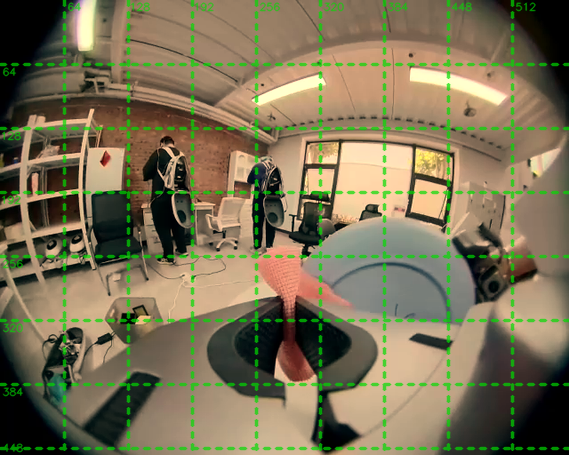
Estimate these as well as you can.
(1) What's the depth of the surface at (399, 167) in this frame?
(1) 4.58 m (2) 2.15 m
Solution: 2
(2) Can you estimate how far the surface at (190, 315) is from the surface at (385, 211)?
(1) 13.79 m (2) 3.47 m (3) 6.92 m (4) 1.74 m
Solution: 2
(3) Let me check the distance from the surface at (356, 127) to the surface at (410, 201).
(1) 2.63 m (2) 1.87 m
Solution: 2
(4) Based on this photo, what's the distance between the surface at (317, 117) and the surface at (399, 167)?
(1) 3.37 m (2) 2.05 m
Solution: 2
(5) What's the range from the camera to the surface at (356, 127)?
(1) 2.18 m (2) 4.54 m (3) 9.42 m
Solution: 1
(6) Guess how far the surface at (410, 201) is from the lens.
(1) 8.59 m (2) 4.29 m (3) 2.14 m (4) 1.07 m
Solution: 3
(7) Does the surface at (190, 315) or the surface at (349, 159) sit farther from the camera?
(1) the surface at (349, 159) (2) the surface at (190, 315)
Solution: 1
